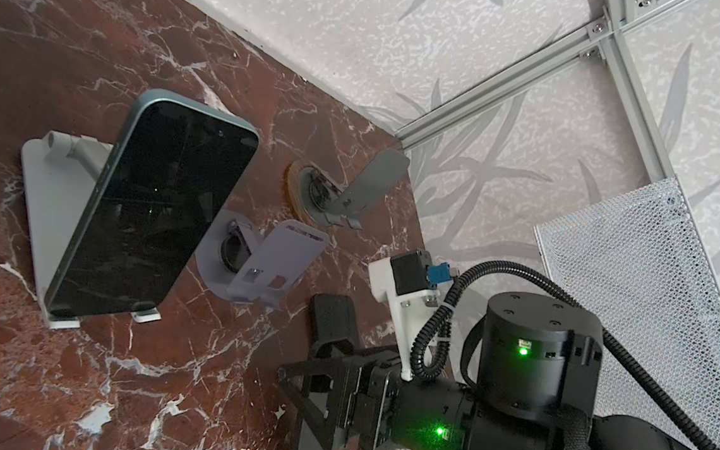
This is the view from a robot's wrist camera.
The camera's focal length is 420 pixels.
<question>Length of the straight line joining point 491,158 and point 360,396, in m?</question>
<answer>0.59 metres</answer>
<question>Length of the straight line joining point 56,29 and point 295,366, in m?</question>
<answer>0.30 metres</answer>
<question>Length of the straight line joining point 520,244 and point 245,317, in m?</question>
<answer>0.52 metres</answer>
